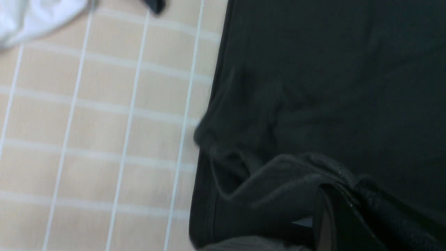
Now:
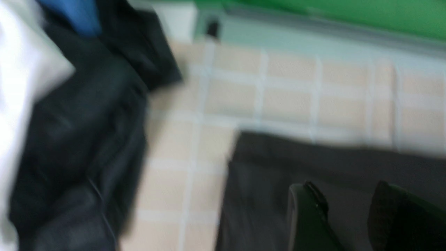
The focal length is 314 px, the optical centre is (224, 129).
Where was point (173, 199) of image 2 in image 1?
out of view
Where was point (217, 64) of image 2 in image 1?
out of view
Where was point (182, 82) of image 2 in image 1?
out of view
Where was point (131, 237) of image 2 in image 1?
out of view
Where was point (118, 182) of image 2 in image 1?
out of view
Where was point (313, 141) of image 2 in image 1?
out of view
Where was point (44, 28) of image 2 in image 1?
out of view
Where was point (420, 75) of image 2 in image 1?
out of view
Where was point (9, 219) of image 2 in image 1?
out of view
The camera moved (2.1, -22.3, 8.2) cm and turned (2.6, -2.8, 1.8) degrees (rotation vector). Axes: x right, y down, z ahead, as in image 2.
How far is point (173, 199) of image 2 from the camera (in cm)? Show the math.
Match in image 1: out of view, so can't triangulate
Depth by eye ≈ 22.6 cm
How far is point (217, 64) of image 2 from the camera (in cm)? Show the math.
Match in image 1: out of view, so can't triangulate
Depth by eye ≈ 24.5 cm
